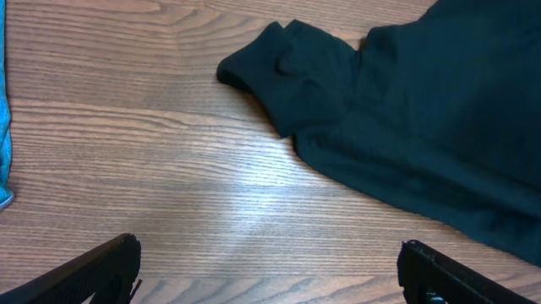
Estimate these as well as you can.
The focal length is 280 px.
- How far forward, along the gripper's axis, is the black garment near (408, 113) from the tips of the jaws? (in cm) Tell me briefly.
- Close to 24.5cm.
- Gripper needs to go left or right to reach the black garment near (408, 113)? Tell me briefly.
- My answer: right.
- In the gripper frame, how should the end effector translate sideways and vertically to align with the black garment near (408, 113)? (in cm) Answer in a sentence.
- Shift 16.5cm to the right and 3.0cm down.
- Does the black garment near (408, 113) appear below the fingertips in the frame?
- No.
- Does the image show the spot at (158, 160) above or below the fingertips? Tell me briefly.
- The spot at (158, 160) appears above the fingertips in the image.
